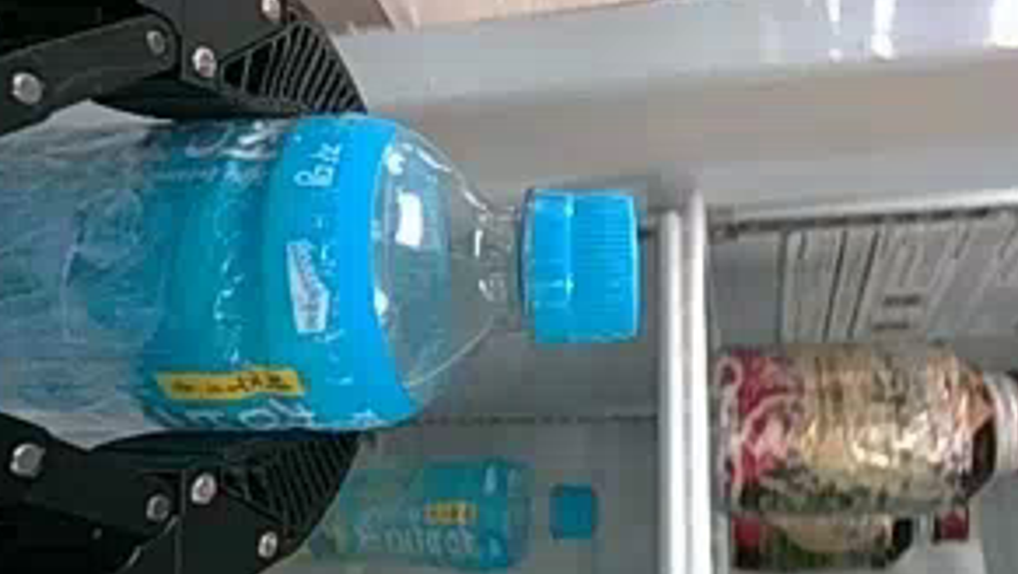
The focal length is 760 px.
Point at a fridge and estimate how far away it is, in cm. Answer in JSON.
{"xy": [918, 148], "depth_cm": 28.1}
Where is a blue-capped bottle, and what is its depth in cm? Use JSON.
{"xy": [257, 274], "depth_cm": 13.4}
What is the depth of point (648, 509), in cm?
58.2
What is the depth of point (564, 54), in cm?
26.5
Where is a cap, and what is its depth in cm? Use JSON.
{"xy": [582, 253], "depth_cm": 15.8}
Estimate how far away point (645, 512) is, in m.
0.581
